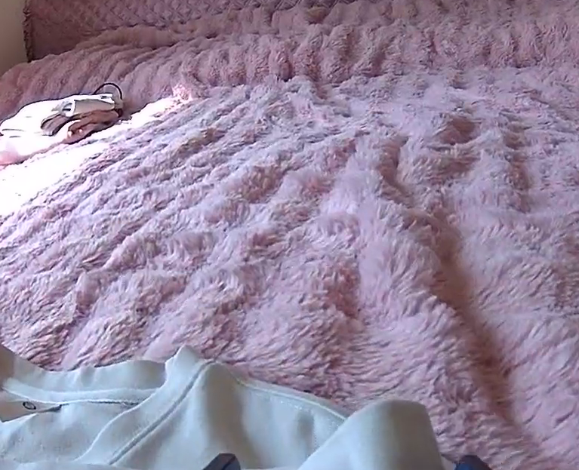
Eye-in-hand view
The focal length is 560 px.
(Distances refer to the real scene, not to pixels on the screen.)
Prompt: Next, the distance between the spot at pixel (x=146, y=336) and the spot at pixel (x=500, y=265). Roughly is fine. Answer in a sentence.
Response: A straight line from the spot at pixel (x=146, y=336) to the spot at pixel (x=500, y=265) would be 208 millimetres long.

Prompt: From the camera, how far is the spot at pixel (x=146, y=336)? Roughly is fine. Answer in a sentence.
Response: The picture puts the spot at pixel (x=146, y=336) at a depth of 319 millimetres.

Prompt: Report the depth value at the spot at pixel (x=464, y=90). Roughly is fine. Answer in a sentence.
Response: The camera sees the spot at pixel (x=464, y=90) at a depth of 858 millimetres.

